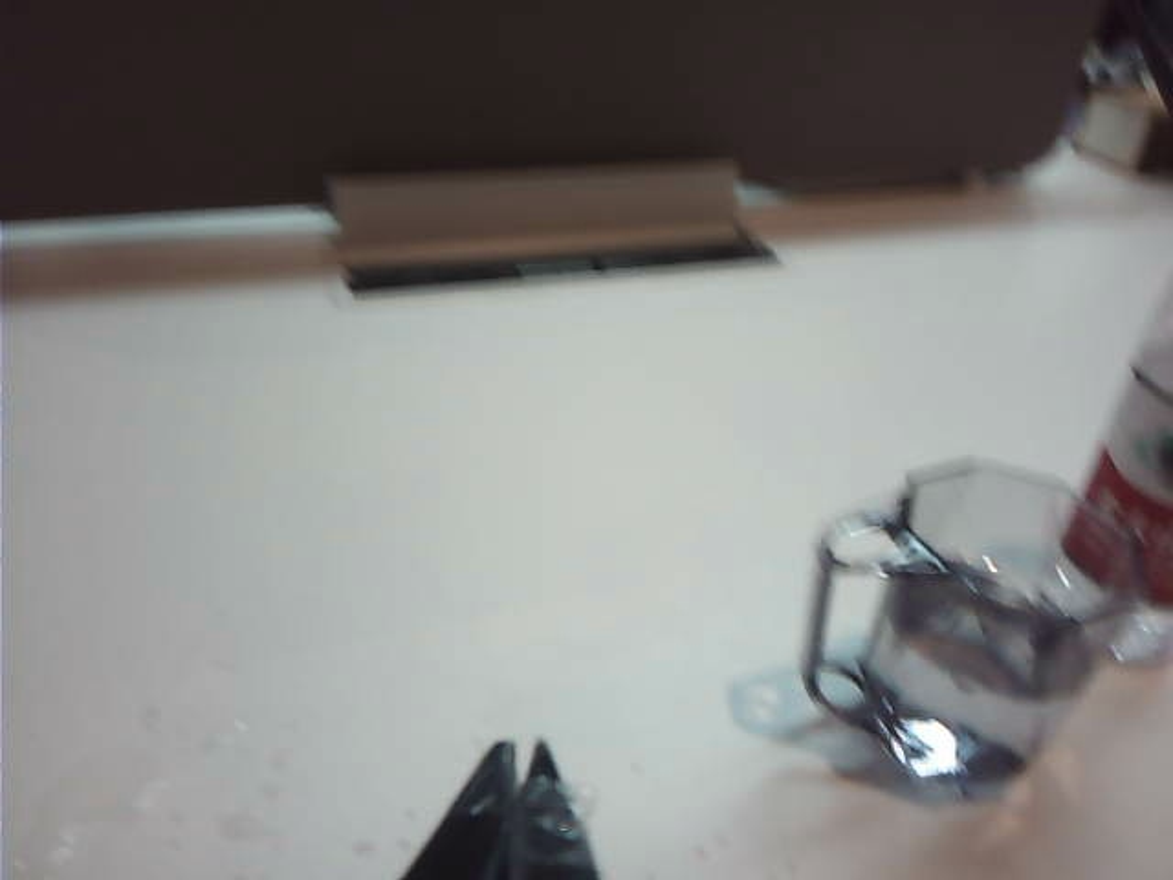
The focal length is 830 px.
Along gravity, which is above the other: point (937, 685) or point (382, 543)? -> point (937, 685)
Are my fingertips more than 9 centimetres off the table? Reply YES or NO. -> YES
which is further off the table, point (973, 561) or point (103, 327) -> point (973, 561)
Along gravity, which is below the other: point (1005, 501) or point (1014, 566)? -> point (1014, 566)
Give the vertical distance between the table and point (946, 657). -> roughly 6.8 centimetres
